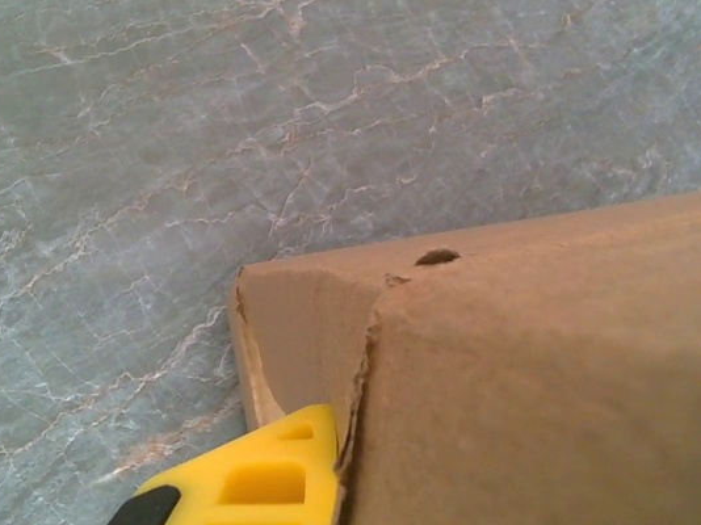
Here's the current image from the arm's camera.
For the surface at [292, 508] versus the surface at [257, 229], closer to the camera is the surface at [292, 508].
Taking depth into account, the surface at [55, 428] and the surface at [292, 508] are 21 cm apart.
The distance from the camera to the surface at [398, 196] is 31 cm.
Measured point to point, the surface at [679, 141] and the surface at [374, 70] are 26 cm apart.
